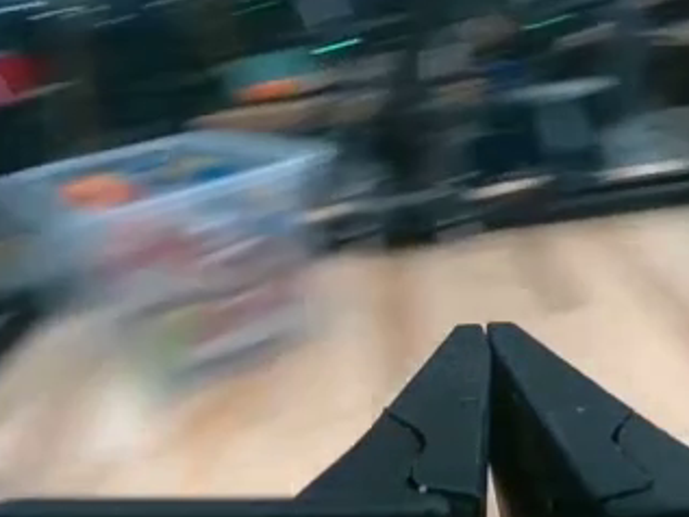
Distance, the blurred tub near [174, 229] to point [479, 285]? The direct distance between the blurred tub near [174, 229] and point [479, 285] works out to 26.5cm.
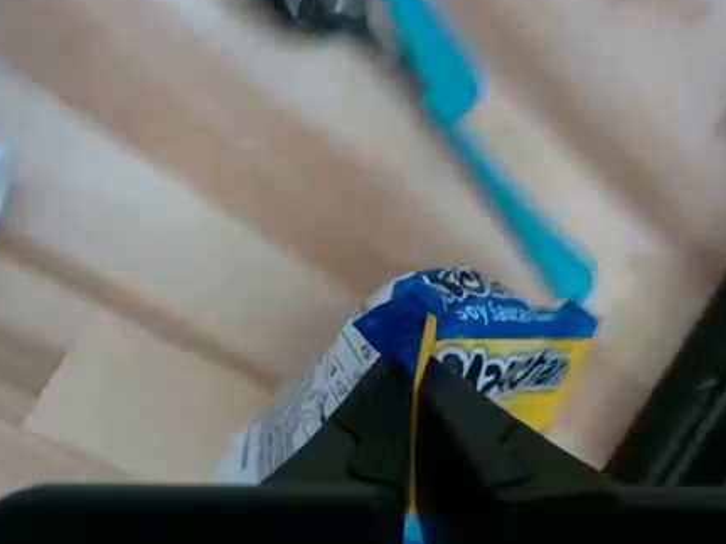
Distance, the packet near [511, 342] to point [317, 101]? The direct distance between the packet near [511, 342] and point [317, 101] works out to 9.8cm.
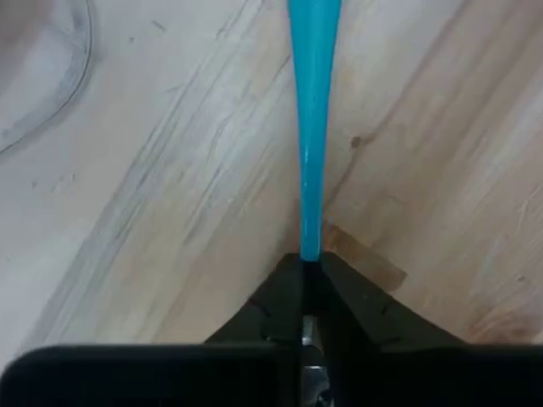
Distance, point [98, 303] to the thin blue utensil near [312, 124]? The direct distance between point [98, 303] and the thin blue utensil near [312, 124] works out to 8.3cm.
